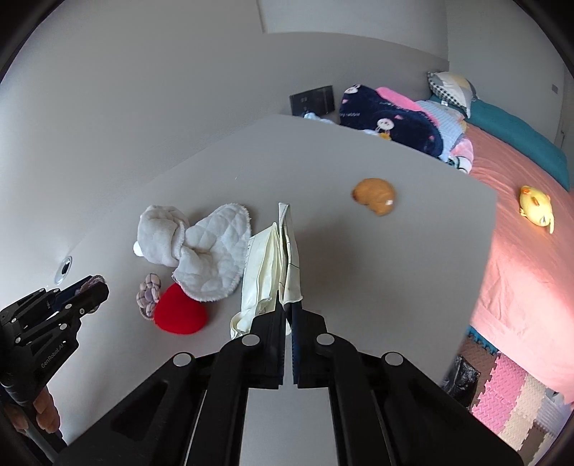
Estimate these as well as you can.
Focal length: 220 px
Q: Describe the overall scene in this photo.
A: A black robot gripper reaches over a grey tabletop towards a pale, folded item, with a bunched whitish cloth, a rounded red object and a brownish-orange item also on the table. Dark patterned fabric and other colourful textiles are piled at the far end. Beyond the table there is a pink-covered surface with pillows, and the walls are pale.
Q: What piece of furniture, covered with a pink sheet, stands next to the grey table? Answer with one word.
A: Bed
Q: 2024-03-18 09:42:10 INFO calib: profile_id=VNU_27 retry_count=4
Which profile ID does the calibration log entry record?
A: The log entry records the profile ID VNU_27.
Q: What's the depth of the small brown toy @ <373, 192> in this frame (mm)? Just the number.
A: 205
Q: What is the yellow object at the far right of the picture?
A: It looks like a small yellow stuffed toy.
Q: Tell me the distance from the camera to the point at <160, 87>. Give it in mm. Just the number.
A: 269
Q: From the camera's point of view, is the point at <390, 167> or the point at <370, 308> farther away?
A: point at <390, 167>
